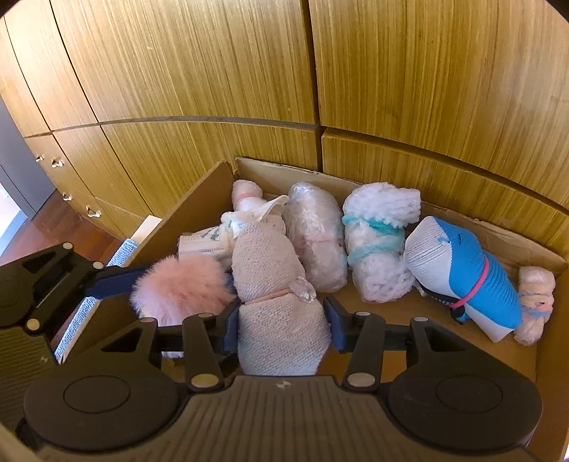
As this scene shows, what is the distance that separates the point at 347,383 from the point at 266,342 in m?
0.061

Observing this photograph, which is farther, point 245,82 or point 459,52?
point 245,82

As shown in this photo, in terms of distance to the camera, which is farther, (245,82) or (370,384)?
(245,82)

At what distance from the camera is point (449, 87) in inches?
4.59

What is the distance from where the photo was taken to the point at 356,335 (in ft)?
0.313

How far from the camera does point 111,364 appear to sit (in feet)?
0.180

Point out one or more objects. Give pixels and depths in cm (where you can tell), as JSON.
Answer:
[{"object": "fluffy pompom", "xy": [177, 288]}, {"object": "cardboard box", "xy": [379, 332], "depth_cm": 8.1}]

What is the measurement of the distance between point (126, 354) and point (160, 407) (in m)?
0.024

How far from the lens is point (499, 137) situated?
0.118 m

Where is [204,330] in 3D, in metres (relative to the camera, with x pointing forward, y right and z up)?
(0.084, -0.027, -0.029)

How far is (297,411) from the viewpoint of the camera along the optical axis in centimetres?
4.8

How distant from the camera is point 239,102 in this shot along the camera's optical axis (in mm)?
196

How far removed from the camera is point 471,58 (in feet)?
0.306

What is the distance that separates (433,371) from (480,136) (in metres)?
0.156

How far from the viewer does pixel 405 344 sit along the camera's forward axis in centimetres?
8.4

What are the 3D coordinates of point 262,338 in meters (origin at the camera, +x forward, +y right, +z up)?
(0.113, -0.009, -0.041)

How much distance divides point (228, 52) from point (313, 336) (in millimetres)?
200

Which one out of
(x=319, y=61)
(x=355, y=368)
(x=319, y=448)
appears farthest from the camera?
(x=319, y=61)
